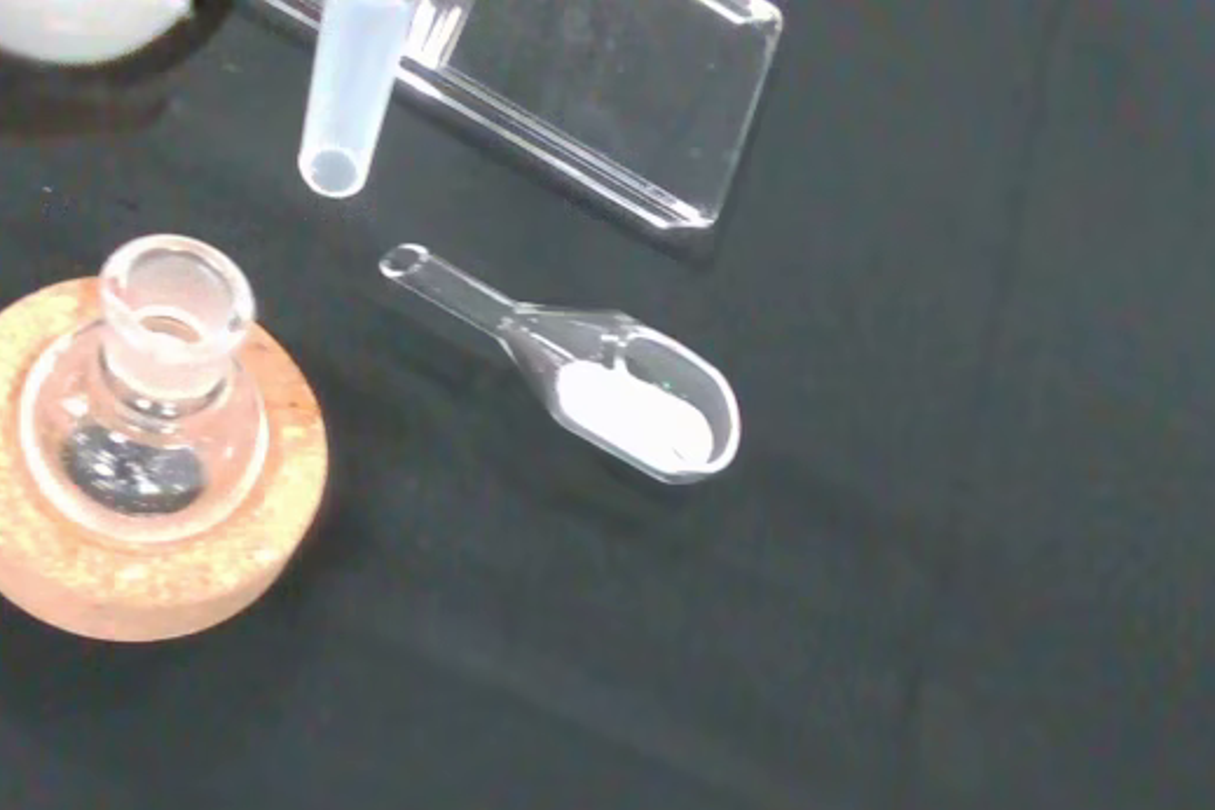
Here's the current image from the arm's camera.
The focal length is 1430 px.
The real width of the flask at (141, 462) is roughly 4.8 centimeters.
